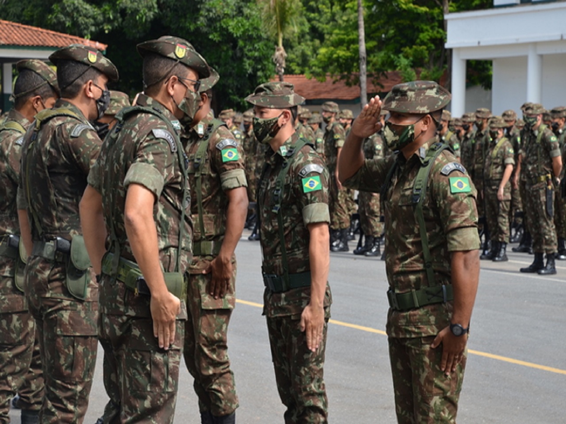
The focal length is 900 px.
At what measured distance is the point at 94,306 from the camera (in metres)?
5.05

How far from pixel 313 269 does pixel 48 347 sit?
153cm

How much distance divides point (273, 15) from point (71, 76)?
94.3 feet

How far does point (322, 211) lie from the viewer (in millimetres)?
4824

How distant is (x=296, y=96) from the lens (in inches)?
210

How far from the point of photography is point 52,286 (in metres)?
4.96

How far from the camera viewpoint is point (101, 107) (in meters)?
5.12

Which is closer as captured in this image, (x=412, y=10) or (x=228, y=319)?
(x=228, y=319)

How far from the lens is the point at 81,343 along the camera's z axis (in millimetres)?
4949

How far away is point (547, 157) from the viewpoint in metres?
13.3

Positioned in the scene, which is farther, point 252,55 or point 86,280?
point 252,55

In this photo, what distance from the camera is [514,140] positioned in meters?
15.7

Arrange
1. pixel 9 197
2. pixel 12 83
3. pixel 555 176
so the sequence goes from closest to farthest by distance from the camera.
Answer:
pixel 9 197
pixel 555 176
pixel 12 83

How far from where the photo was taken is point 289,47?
52.5 metres

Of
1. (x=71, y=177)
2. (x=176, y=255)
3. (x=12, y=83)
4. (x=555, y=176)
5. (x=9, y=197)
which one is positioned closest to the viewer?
(x=176, y=255)

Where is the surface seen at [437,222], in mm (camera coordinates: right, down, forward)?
(745, 50, 4309)

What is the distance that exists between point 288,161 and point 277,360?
3.72 ft

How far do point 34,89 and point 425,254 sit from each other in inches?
118

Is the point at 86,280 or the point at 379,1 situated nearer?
the point at 86,280

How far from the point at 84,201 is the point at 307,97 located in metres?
38.0

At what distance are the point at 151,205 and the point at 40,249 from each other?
1.52 meters

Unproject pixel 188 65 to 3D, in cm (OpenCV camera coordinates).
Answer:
(-44, -68, 415)

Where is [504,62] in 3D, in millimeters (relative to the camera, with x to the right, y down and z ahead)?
(7598, -5144, 30703)
